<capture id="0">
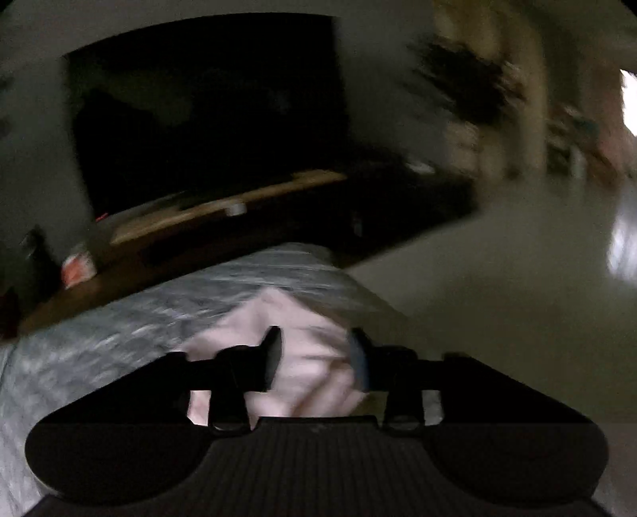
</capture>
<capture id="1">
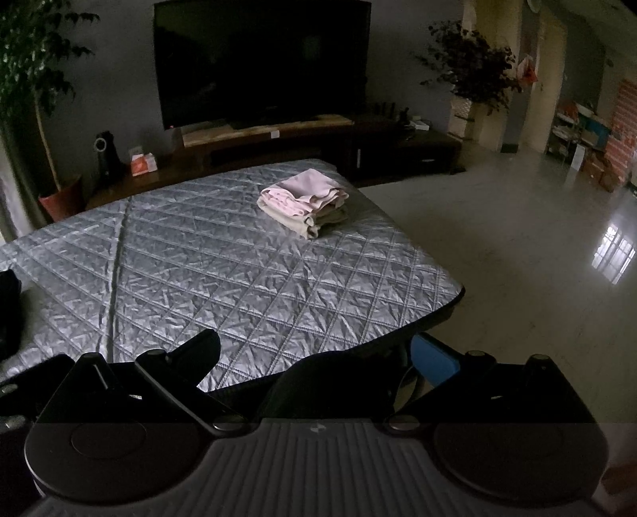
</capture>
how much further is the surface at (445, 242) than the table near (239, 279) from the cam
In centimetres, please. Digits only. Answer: 82
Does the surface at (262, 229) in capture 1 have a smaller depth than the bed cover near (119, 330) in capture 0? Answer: nope
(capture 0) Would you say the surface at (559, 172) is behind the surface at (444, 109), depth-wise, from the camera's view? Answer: yep
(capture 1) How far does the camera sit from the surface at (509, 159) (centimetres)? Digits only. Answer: 250
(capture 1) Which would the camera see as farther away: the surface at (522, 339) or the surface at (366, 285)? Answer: surface at (522, 339)
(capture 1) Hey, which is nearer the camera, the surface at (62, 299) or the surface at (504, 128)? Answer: surface at (62, 299)
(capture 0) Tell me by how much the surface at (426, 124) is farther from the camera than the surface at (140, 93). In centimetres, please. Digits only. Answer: 92
